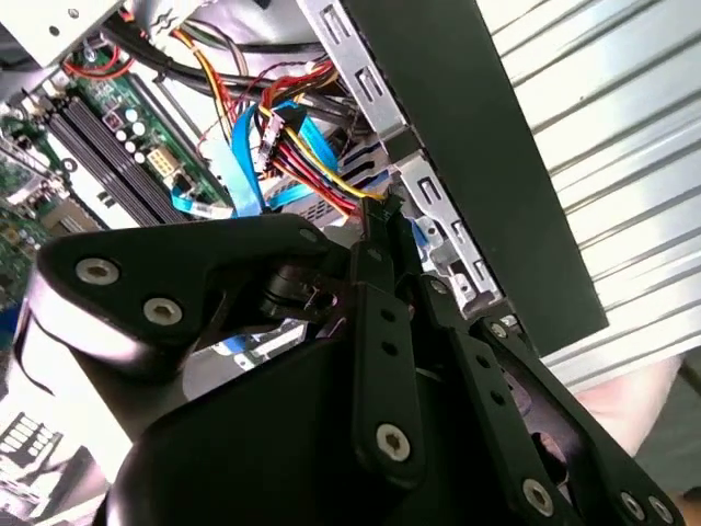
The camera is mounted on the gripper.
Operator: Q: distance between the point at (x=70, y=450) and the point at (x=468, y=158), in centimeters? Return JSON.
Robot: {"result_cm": 42.6}
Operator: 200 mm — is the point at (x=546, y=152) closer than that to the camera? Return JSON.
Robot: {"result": false}
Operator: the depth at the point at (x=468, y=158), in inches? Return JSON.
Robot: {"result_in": 6.4}
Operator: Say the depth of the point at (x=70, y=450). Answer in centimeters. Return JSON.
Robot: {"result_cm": 38.6}
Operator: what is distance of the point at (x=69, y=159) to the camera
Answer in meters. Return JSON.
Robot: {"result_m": 0.321}
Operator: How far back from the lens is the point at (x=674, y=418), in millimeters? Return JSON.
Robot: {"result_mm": 1523}
